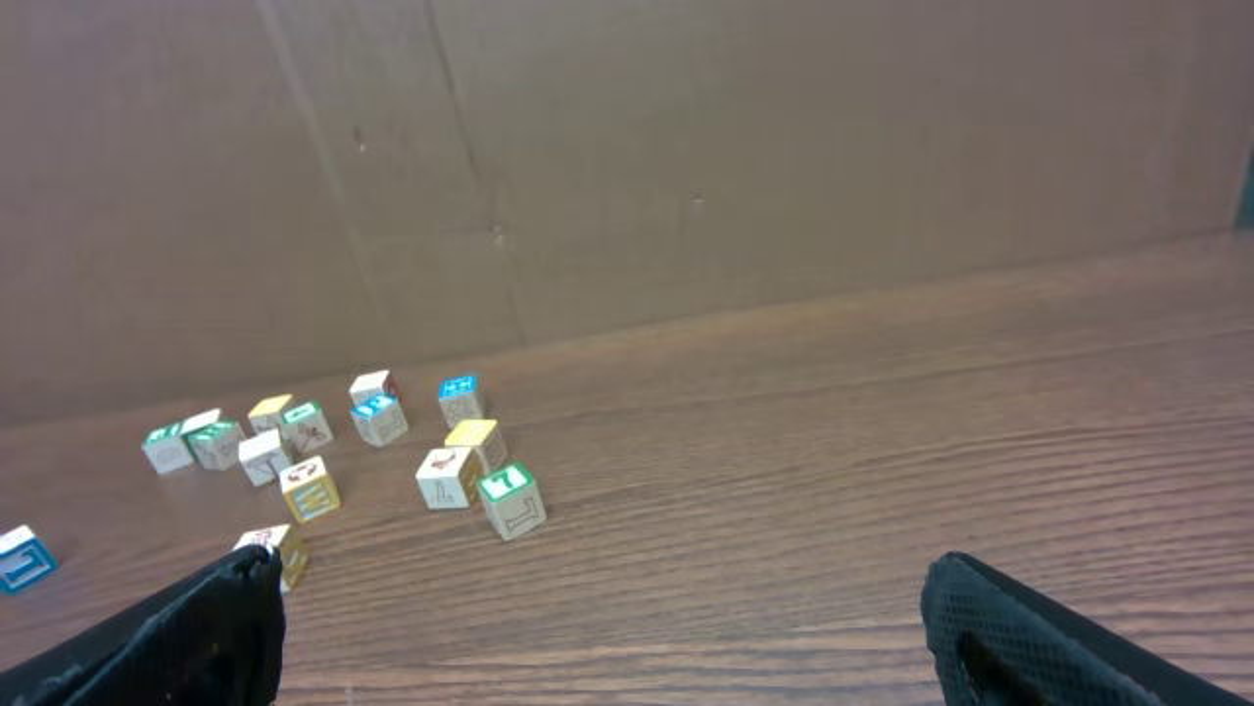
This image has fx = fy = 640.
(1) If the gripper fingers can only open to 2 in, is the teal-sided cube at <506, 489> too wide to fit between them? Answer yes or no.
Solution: no
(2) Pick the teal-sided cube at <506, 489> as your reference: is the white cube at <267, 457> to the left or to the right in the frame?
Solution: left
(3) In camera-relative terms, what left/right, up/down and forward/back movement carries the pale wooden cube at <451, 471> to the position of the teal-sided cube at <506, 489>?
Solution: right 1.6 in, then down 0.2 in, then back 1.3 in
